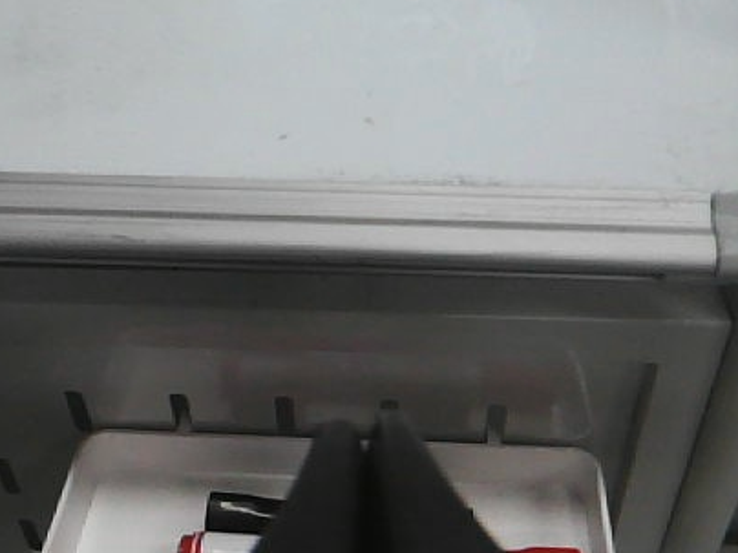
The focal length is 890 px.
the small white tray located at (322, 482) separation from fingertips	2.4 cm.
